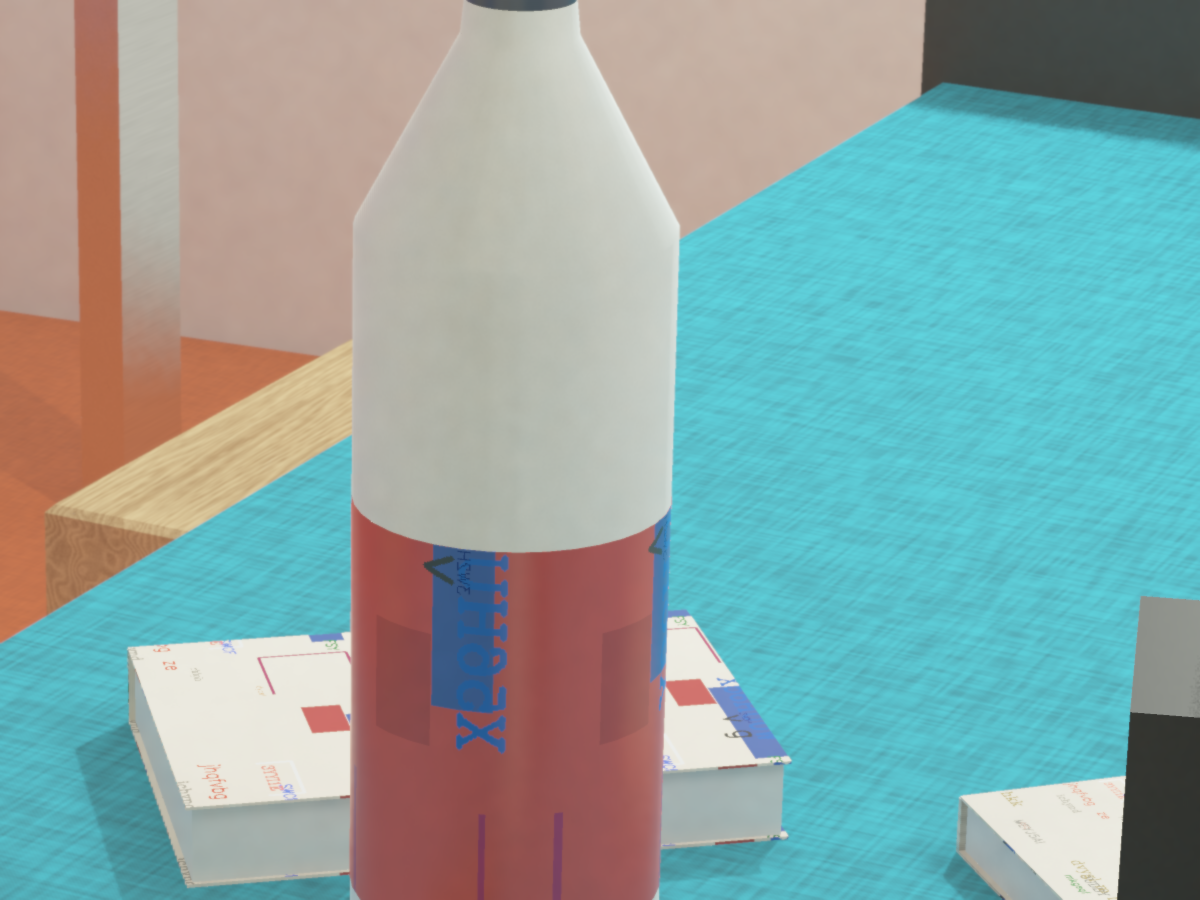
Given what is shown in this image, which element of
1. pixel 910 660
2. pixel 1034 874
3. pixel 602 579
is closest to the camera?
pixel 602 579

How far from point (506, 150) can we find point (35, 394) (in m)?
2.69

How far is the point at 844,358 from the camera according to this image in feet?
5.92

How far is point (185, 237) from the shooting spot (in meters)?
3.91

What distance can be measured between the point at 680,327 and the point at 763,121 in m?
1.86

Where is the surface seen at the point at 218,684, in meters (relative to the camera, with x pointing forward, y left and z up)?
(1.394, 0.122, -0.075)

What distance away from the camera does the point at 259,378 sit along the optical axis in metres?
3.84

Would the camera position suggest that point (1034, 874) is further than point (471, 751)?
Yes

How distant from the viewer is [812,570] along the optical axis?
5.168ft

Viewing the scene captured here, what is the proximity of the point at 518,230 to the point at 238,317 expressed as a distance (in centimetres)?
280.6

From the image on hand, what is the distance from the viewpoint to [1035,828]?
1322mm

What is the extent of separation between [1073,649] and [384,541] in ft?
1.34

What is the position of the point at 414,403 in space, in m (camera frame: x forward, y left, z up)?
(1.148, 0.049, 0.012)

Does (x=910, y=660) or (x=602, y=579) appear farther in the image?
(x=910, y=660)

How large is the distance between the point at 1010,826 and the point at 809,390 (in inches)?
18.35

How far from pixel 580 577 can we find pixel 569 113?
0.12m

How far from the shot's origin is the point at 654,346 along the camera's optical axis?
3.794 ft

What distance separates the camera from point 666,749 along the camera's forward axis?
1.35m

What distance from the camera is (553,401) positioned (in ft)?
3.74

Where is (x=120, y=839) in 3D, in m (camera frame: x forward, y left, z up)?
(1.344, 0.148, -0.121)

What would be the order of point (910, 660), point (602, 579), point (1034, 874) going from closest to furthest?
point (602, 579) → point (1034, 874) → point (910, 660)

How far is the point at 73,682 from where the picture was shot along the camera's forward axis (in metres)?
1.46
